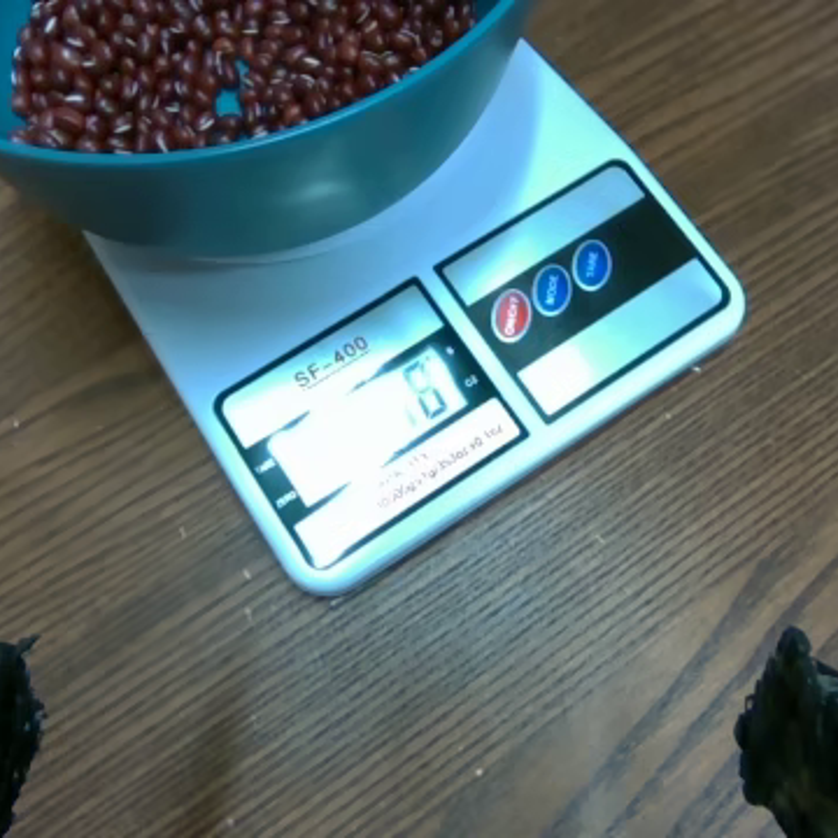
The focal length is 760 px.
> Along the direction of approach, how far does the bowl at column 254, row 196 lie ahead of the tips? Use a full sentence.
The forward offset of the bowl at column 254, row 196 from the gripper's fingertips along the gripper's axis is 0.086 m.
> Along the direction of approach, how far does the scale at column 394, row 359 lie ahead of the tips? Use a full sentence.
The forward offset of the scale at column 394, row 359 from the gripper's fingertips along the gripper's axis is 0.125 m.
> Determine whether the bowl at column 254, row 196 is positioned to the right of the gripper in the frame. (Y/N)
N
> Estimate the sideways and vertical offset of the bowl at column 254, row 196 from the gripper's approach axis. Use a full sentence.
Aligning the claw with the bowl at column 254, row 196 in the gripper's frame takes 0.029 m to the left and 0.046 m up.
